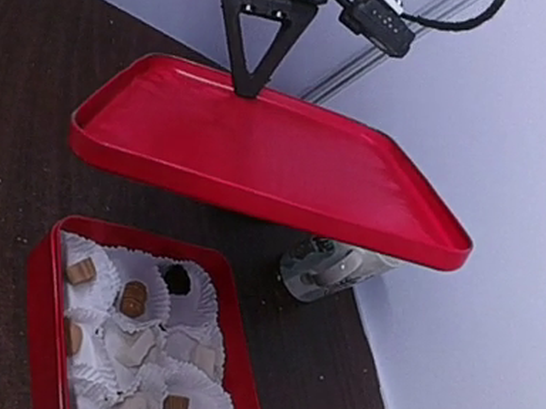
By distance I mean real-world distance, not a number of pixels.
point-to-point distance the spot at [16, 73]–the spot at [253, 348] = 39 centimetres.
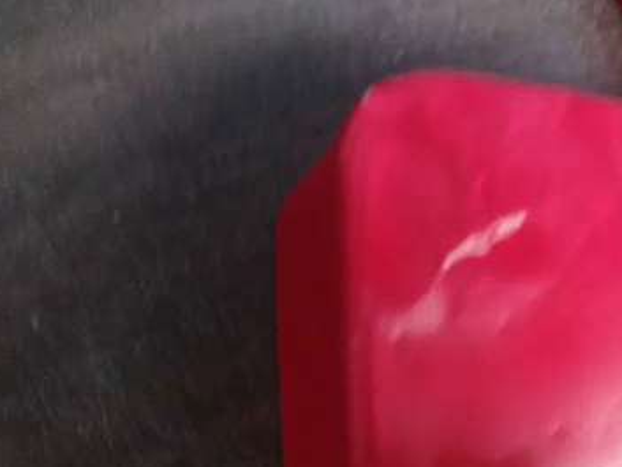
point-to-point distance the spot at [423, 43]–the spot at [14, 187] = 13 centimetres.
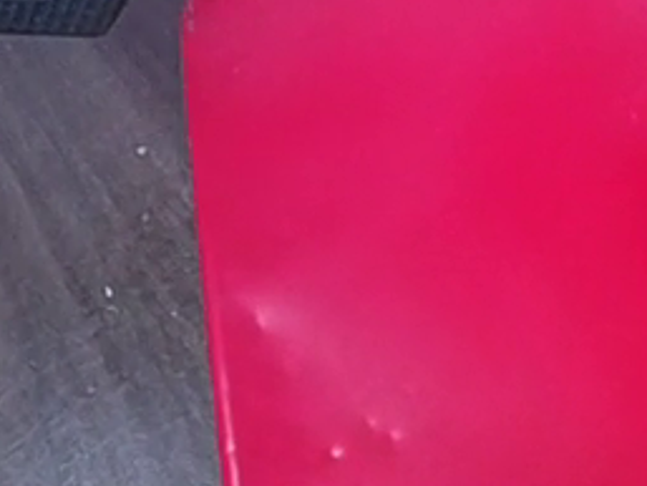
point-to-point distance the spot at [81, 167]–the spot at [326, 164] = 13 centimetres.
